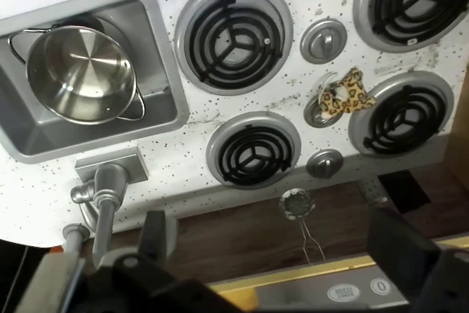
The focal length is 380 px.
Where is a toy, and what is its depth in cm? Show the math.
Location: (347, 95)
Edge pixels: (335, 81), (350, 113)
Apparent size = √((350 - 335)² + (113 - 81)²) = 35 px
True size ≈ 4.7 cm
Distance = focal length · true size / apparent size = 380 · 4.7 / 35 = 51.0 cm
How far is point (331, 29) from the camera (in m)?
0.427
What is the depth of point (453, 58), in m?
0.457
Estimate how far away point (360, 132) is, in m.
0.515
